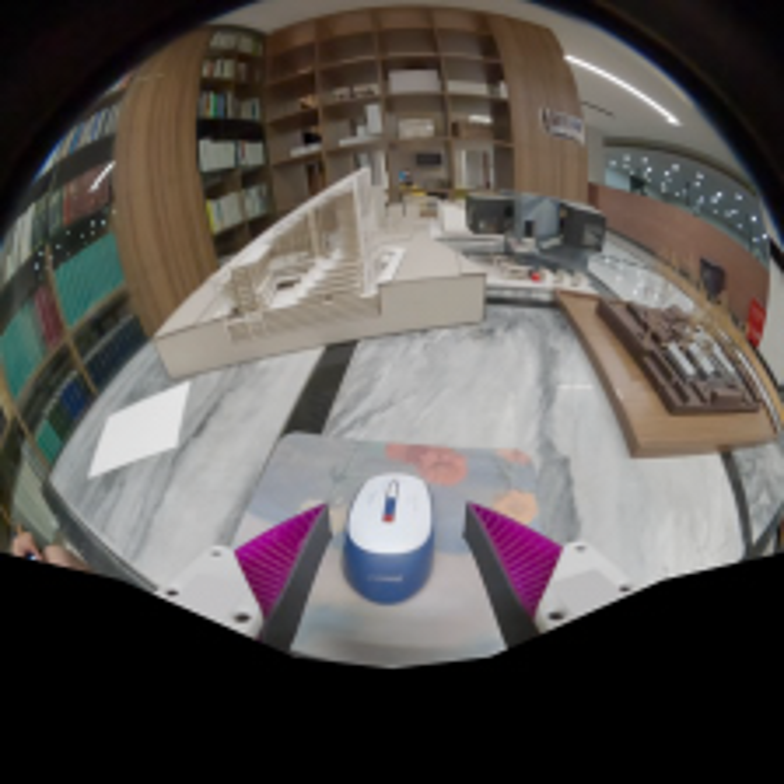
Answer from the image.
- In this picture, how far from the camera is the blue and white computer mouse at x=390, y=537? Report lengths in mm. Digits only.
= 188
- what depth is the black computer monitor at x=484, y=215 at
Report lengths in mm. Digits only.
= 609
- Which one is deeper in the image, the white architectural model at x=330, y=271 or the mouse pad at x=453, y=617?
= white architectural model
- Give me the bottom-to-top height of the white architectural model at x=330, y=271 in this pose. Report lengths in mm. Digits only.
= 217
